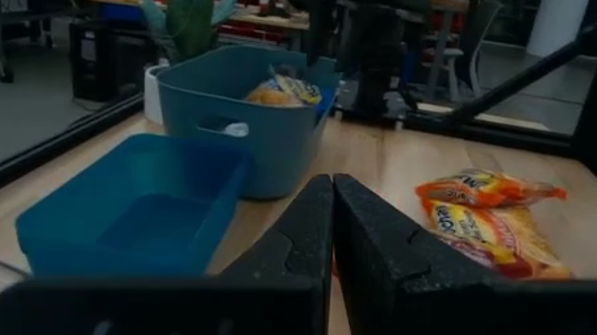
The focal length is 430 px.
[INFO] approach-axis distance from fingertips to the orange noodle packet @ (484, 189): 0.308m
[INFO] fingertip approach offset of the teal bin @ (279, 143): 0.312m
[INFO] the orange noodle packet @ (484, 189) side relative to gripper (left/right): right
[INFO] the teal bin @ (279, 143) sideways correction: 0.031m left
